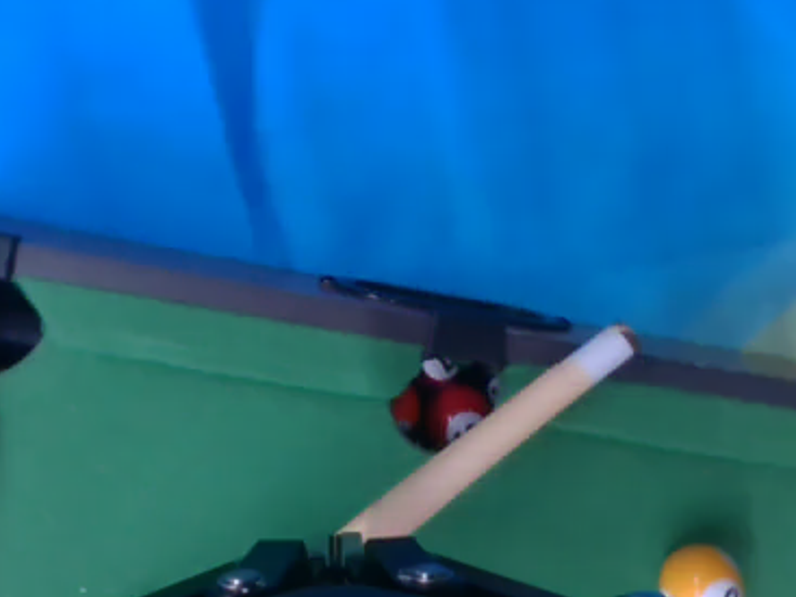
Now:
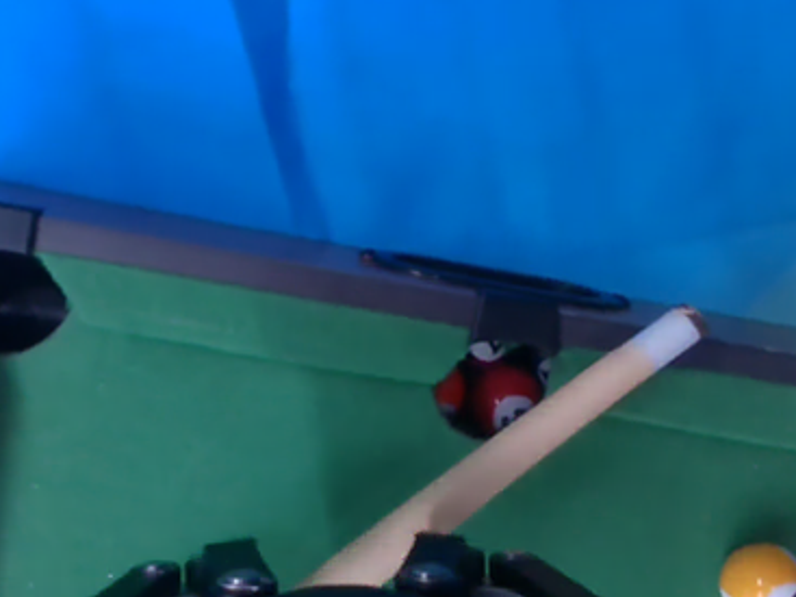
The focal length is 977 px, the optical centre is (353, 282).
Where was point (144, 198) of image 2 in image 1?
[114, 228]
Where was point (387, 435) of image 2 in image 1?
[347, 448]
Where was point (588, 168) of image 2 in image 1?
[532, 198]
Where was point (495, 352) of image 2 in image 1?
[448, 372]
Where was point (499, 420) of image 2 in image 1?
[452, 433]
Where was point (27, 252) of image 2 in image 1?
[5, 278]
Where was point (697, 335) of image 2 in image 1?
[630, 351]
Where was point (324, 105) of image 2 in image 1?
[285, 139]
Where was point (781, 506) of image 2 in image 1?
[714, 511]
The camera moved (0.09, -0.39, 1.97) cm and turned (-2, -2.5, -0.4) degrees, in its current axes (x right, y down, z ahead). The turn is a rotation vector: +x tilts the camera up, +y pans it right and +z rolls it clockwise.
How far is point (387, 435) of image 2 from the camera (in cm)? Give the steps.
Match in image 1: (347, 448)
Lens distortion: small
Without the rotation = (347, 448) rotated by (2, 2.5, 0.4) degrees = (389, 413)
Disparity in y = 413 - 435 = -22 px
Pixels from centre = 413 - 282 = 131 px
Depth = (focal length * move down - pixels from centre * move ahead) / disparity = (977 * (-0.39) - 131 * 1.97) / (-22) = (-381.03 - 258.07) / (-22) = -639.1 / (-22) = 29.1 cm
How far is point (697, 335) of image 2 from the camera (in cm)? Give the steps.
Match in image 1: (630, 351)
Lens distortion: small
Without the rotation = (630, 351) rotated by (2, 2.5, 0.4) degrees = (676, 320)
Disparity in x = 676 - 697 = -21 px
Pixels from centre = 676 - 353 = 323 px
Depth = (focal length * move right - pixels from centre * move ahead) / disparity = (977 * 0.09 - 323 * 1.97) / (-21) = (87.93 - 636.31) / (-21) = -548.38 / (-21) = 26.1 cm
